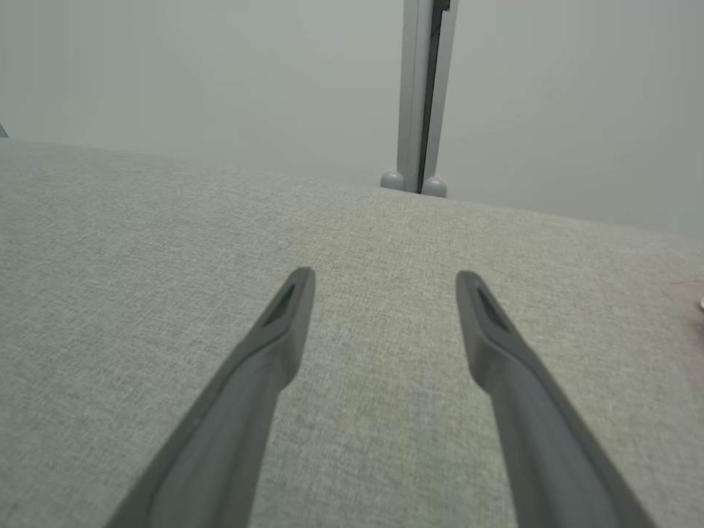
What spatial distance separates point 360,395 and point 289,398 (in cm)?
2.8

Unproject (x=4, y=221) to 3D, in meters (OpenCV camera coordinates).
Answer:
(-0.234, -0.028, 0.254)

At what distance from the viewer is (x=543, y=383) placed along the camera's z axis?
68mm

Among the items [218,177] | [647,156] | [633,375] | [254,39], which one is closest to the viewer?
[633,375]

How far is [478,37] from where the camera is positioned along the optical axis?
1.400 ft

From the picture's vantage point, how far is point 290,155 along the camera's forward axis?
0.634 m

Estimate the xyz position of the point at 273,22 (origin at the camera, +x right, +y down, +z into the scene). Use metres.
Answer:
(-0.111, -0.342, 0.508)

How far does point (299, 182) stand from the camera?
1.012 ft

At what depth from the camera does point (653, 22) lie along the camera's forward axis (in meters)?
0.348

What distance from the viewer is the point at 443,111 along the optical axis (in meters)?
0.497

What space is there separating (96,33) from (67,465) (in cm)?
75.6

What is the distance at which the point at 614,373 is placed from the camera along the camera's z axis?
145 mm

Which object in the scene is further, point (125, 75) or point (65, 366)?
point (125, 75)

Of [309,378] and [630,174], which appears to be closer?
[309,378]

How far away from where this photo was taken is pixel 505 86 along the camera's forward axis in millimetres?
447

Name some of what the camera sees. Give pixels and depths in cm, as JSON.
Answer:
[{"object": "upright grey post", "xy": [417, 96], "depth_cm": 50.3}, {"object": "pale wall", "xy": [178, 73], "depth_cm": 61.6}]

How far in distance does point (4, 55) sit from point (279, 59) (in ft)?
2.049

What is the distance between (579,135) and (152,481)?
21.75 inches
